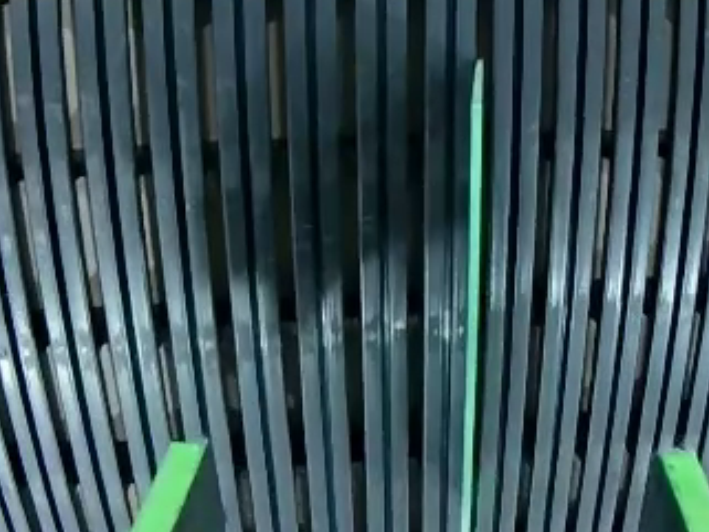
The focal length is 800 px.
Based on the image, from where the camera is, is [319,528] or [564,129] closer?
[564,129]

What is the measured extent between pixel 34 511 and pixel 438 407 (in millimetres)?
121

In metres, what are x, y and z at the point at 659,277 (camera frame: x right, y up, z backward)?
(0.081, -0.003, -0.200)

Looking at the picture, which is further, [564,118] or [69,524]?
[69,524]

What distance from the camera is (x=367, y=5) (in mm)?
170

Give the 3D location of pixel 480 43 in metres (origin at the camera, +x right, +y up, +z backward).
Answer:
(0.029, 0.052, -0.179)

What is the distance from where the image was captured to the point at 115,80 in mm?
172

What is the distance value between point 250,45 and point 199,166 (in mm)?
31

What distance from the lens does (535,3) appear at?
0.566 ft

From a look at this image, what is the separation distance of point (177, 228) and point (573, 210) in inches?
3.85

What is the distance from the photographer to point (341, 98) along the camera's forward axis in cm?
18.1

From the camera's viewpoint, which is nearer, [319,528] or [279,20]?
[279,20]

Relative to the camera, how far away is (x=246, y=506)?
219 millimetres

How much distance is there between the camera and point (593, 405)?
0.694 feet

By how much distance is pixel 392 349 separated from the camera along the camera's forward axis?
7.91 inches

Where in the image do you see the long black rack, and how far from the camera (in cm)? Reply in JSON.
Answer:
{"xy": [157, 246], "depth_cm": 19.1}

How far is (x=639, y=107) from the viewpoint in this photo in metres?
0.186

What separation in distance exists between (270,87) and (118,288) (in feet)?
0.201
